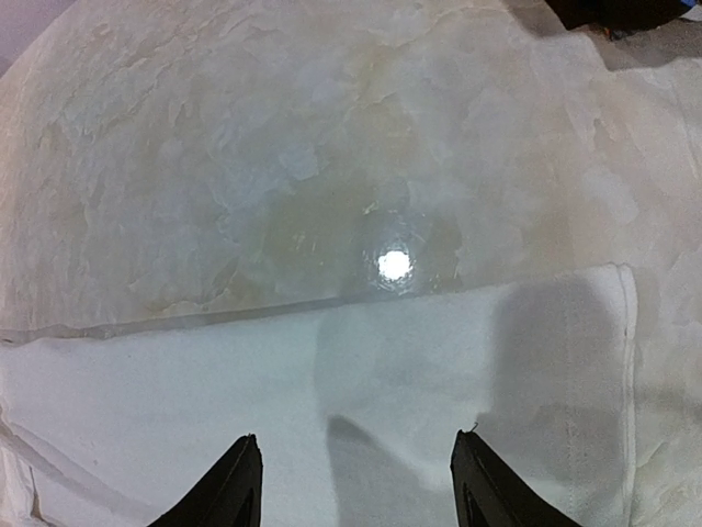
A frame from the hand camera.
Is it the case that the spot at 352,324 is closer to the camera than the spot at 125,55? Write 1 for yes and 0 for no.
1
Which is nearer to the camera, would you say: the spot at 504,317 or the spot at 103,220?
the spot at 504,317
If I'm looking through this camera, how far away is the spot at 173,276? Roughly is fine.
about 17 cm
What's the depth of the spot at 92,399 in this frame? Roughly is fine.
about 18 cm
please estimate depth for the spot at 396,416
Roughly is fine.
about 13 cm
